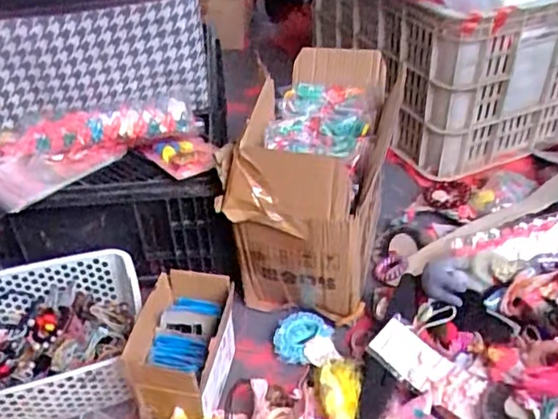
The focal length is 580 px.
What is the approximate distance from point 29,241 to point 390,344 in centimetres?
49.7

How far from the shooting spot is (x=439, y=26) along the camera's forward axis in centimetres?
87.3

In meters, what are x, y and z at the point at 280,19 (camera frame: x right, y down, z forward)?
(0.003, -0.537, 1.647)

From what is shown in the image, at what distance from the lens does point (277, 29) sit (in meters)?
1.746

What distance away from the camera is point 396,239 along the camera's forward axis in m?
0.909

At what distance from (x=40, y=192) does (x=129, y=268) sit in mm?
156

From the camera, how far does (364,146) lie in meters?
0.731

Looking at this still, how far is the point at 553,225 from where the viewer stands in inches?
30.56

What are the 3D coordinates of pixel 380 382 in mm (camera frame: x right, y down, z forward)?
(120, 204, 688)

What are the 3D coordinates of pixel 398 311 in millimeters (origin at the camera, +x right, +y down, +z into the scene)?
(157, 134, 767)

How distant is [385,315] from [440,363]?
0.103 m

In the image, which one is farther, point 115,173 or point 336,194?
point 115,173

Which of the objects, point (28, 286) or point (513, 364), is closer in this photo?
point (513, 364)

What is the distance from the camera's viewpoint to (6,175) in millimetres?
779

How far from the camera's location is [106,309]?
782mm

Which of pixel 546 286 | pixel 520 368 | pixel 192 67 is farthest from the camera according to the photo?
pixel 192 67

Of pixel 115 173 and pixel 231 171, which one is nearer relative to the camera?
pixel 231 171

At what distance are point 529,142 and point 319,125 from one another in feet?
1.607

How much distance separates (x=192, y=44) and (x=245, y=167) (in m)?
0.247

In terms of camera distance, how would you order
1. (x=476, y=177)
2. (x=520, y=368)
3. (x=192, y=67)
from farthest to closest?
(x=476, y=177), (x=192, y=67), (x=520, y=368)

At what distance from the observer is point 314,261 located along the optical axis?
718mm

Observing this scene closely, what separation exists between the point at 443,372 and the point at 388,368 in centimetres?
6.4

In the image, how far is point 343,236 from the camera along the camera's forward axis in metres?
0.683
